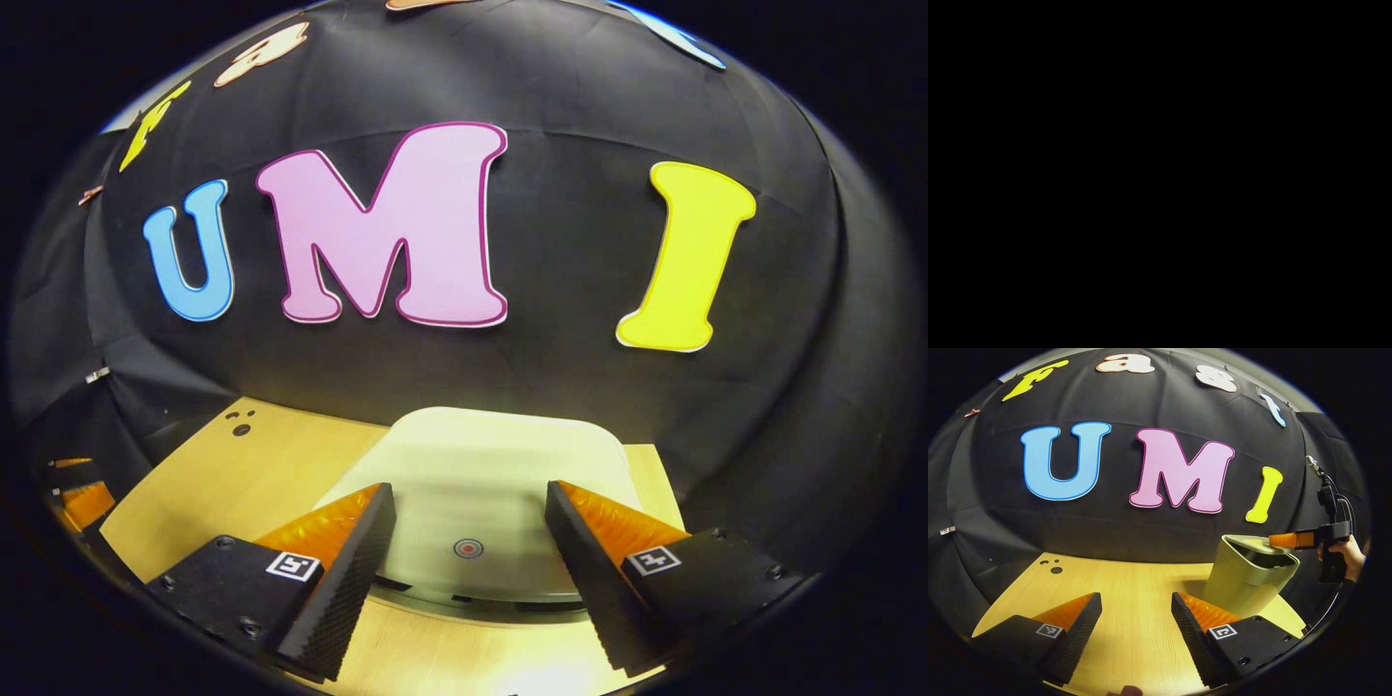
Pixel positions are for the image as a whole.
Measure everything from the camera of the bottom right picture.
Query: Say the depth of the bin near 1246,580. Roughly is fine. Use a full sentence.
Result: The camera sees the bin near 1246,580 at a depth of 0.26 meters.
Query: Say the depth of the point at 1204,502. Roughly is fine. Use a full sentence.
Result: The camera sees the point at 1204,502 at a depth of 0.55 meters.
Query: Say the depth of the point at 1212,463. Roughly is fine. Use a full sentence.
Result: The camera sees the point at 1212,463 at a depth of 0.50 meters.
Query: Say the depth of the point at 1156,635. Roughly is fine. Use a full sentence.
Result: The camera sees the point at 1156,635 at a depth of 0.32 meters.
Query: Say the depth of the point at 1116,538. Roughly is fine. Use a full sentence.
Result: The camera sees the point at 1116,538 at a depth of 0.57 meters.
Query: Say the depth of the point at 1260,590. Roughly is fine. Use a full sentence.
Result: The camera sees the point at 1260,590 at a depth of 0.26 meters.
